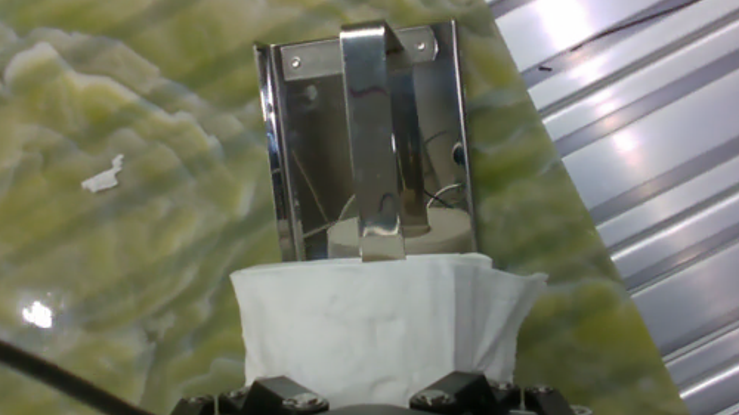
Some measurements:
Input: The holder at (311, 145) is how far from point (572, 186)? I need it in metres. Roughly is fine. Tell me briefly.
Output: 0.14 metres
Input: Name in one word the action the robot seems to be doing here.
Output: Pulling
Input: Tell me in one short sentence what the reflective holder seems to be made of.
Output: It seems to be made of polished metal.
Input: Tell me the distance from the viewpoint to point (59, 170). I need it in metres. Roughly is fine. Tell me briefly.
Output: Maybe 0.36 metres.
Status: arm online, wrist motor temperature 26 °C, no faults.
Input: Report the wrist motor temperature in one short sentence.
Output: The wrist motor temperature is 26 °C.
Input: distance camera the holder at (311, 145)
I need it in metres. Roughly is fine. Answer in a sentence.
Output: The depth is 0.35 metres.
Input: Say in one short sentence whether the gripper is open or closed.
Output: The gripper looks open, with its black fingers apart.
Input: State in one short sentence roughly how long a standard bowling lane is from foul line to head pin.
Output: A standard bowling lane is about 18 metres (60 feet) from foul line to head pin.
